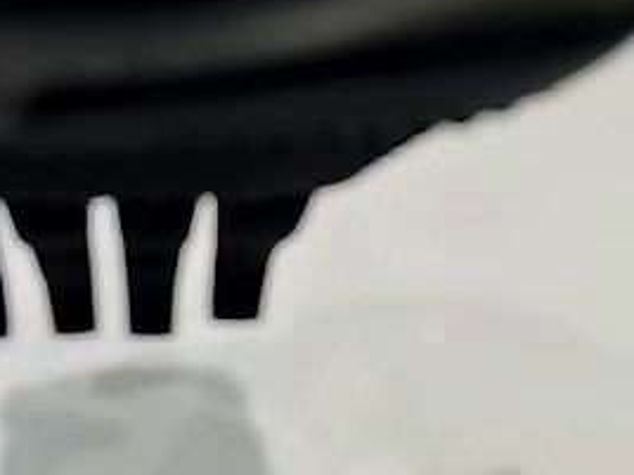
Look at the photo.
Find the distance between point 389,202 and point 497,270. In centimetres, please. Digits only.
4.4
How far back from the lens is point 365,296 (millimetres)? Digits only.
260
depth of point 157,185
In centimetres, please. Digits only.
7.4
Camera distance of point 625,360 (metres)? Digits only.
0.256
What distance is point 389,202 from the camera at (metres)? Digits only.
0.280
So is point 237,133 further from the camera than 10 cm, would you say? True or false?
false
